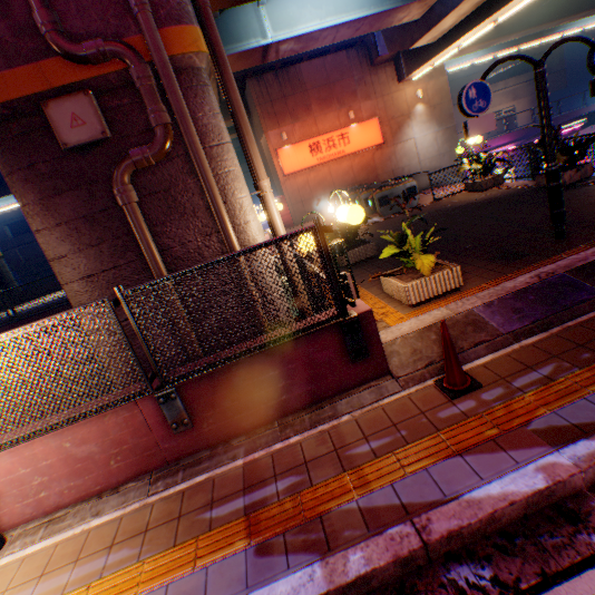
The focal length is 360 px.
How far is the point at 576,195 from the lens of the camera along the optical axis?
911 cm

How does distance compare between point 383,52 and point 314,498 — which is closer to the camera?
point 314,498

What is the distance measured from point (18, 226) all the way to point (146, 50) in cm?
4921

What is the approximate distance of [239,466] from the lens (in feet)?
13.6

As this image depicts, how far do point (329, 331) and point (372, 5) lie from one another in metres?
15.0

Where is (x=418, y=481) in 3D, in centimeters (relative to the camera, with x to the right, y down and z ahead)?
(108, 163, 320)

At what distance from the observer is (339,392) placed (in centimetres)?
470

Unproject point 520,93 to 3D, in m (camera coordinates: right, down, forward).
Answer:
(31.50, -28.86, 48.22)

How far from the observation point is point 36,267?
156 ft

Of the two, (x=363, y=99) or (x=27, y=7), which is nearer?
(x=27, y=7)

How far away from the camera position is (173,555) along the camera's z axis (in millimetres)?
3365

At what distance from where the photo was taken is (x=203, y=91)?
16.1 feet

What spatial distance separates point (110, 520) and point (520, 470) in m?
4.15

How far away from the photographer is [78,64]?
435 cm

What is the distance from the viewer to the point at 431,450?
344 cm

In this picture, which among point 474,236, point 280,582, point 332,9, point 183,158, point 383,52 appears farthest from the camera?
point 383,52

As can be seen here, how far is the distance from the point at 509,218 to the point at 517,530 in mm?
8347

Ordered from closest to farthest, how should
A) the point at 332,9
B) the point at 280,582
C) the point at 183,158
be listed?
the point at 280,582, the point at 183,158, the point at 332,9

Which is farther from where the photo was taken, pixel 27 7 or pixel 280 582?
pixel 27 7

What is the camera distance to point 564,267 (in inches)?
216

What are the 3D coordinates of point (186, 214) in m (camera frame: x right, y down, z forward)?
(-1.62, -1.23, 5.23)

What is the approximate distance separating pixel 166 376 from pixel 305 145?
20.1 meters

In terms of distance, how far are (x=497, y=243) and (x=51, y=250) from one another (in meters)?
8.29
